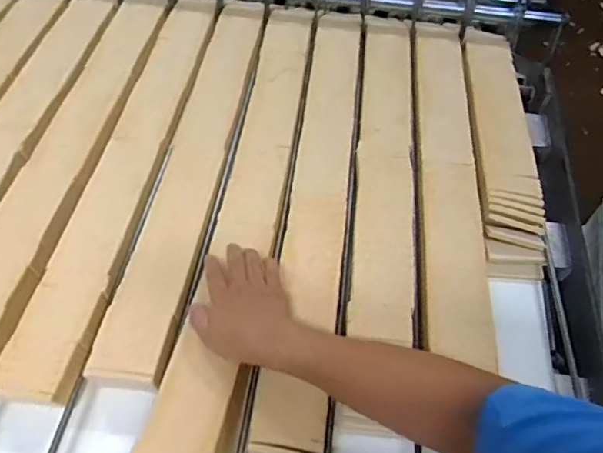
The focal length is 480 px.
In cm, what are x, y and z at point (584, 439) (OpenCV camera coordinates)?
(18.3, 13.8, 29.6)

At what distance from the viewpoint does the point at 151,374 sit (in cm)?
51.0

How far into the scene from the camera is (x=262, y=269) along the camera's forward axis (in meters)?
0.542

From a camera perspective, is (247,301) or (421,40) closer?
(247,301)

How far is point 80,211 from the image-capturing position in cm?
64.1

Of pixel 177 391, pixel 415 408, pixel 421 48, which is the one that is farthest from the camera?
pixel 421 48

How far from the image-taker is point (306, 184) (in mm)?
659

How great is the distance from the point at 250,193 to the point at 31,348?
311mm

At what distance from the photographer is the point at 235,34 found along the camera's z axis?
84.7 centimetres

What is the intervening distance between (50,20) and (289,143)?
49.2 centimetres

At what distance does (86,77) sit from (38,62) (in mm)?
86

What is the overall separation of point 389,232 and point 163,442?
0.352m

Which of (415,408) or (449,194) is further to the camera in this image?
(449,194)

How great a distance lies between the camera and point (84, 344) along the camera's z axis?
535 mm

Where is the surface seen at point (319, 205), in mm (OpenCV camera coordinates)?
(25, -26, 639)

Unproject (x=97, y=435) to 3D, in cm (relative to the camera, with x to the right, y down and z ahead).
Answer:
(-22.7, 23.3, 53.1)

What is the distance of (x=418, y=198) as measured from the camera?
64.6 centimetres

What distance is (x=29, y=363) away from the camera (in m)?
0.517

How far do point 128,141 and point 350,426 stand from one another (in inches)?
19.62

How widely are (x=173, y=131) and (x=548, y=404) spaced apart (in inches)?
23.67

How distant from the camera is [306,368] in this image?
447 mm

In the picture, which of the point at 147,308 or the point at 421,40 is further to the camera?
the point at 421,40

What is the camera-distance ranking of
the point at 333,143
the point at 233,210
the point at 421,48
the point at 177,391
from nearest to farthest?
the point at 177,391 → the point at 233,210 → the point at 333,143 → the point at 421,48
